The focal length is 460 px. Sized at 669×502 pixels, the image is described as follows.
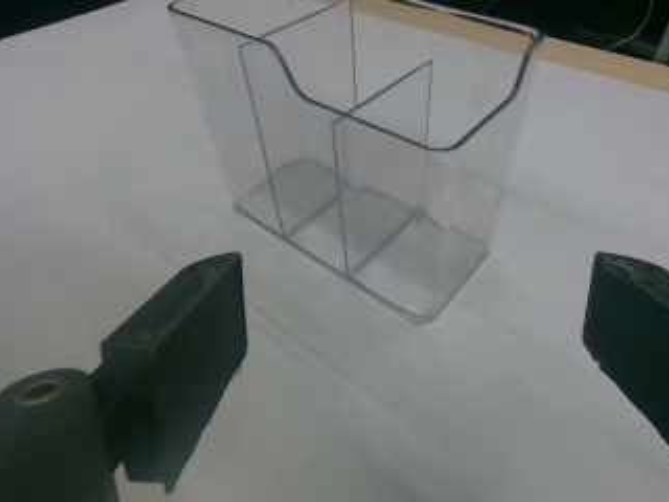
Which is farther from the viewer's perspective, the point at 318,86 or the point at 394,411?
the point at 318,86

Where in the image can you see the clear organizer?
(371,157)

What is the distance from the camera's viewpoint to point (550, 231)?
219 millimetres

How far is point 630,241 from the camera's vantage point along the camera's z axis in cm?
20.9

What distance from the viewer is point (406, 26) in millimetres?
169

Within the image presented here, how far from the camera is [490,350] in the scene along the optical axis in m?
0.18

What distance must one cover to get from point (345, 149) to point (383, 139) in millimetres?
18

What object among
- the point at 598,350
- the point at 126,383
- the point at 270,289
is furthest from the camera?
the point at 270,289

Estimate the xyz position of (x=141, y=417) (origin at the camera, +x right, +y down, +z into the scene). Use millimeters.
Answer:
(-27, 24, 67)

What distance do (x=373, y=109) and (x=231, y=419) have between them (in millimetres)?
122

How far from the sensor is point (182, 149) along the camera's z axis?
292 mm

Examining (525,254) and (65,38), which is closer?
(525,254)

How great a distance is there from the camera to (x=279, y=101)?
0.15 meters

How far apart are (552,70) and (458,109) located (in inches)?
8.23

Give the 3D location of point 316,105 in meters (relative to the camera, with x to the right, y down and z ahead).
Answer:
(-0.005, -0.045, 0.143)

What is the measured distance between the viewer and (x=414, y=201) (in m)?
0.14

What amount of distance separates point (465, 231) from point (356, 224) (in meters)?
0.04

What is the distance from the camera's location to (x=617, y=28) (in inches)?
54.60
